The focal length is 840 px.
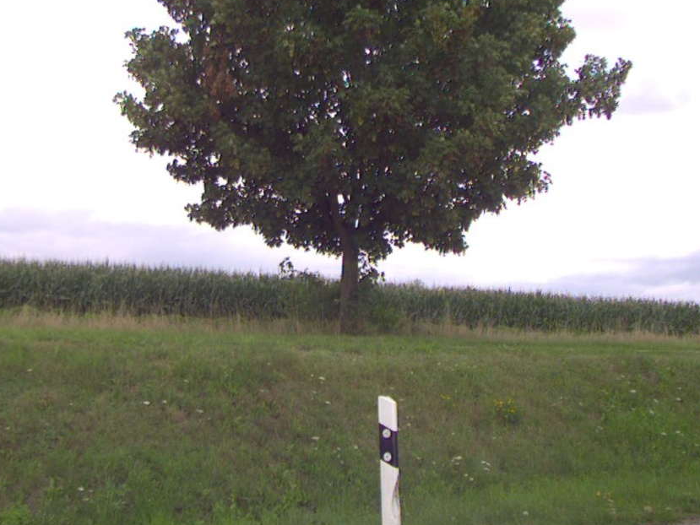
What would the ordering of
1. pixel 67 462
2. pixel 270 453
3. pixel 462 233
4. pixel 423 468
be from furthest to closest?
1. pixel 462 233
2. pixel 423 468
3. pixel 270 453
4. pixel 67 462

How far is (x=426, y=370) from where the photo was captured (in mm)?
10077

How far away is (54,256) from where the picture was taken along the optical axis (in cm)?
2760

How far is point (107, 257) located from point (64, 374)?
814 inches

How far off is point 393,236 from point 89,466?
37.0 feet

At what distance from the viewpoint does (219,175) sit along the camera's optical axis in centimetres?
1887

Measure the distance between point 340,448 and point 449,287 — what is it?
24.9 meters

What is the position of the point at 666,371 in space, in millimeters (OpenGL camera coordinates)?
(4215, -1437, -11764)

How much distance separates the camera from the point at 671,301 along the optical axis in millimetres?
36908

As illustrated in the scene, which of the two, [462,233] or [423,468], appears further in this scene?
[462,233]

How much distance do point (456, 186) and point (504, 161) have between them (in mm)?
1066

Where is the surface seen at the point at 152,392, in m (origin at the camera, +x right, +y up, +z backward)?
(-1.92, -1.21, -7.92)

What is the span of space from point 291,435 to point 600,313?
2804cm

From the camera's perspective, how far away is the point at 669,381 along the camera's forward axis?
456 inches

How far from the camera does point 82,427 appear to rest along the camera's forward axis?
716 centimetres

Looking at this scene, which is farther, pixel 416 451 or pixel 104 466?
pixel 416 451

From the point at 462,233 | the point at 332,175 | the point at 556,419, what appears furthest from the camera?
the point at 462,233

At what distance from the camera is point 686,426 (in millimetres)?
10435

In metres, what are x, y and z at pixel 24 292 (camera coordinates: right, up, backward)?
(-9.72, -0.83, -24.15)

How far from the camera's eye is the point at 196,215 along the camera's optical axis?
19.6 meters

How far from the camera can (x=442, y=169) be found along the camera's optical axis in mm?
14709

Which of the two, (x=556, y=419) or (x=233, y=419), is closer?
(x=233, y=419)

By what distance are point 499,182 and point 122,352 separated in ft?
34.3
